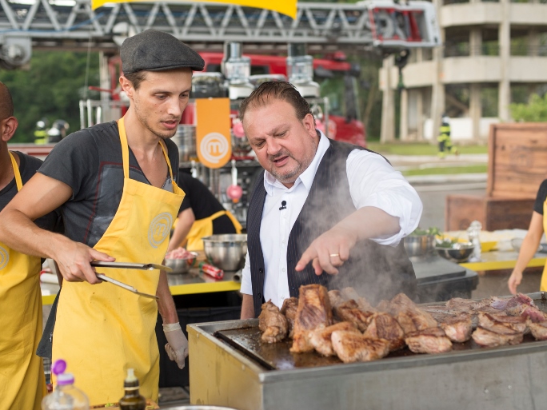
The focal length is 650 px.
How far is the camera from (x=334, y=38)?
33.7ft

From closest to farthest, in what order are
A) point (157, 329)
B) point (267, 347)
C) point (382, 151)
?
point (267, 347), point (157, 329), point (382, 151)

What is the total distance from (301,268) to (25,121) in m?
27.8

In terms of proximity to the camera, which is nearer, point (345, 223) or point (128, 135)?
point (345, 223)

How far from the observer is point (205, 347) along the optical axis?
7.15ft

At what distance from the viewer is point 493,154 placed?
26.9ft

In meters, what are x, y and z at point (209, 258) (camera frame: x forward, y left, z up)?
(4.66, 0.46, -0.38)

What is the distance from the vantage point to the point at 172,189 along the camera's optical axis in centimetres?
281

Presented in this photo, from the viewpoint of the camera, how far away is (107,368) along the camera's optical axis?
252 centimetres

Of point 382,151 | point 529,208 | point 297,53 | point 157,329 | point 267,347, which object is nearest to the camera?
point 267,347

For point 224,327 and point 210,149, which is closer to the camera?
point 224,327

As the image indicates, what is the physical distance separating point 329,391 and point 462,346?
612mm

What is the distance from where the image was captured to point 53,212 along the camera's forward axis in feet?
8.89

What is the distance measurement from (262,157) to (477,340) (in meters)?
1.08

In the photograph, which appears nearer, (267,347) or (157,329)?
(267,347)

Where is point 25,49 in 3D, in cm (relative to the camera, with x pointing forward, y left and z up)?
(856, 327, 205)

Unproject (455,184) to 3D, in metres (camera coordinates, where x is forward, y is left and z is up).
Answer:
(18.77, -5.19, 0.59)

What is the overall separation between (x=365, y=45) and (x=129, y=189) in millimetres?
9115

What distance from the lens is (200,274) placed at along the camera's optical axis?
15.3 ft

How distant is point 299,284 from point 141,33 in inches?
46.7

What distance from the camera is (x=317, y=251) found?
2024 millimetres

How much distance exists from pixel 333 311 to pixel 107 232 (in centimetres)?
92

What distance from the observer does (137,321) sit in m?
2.63
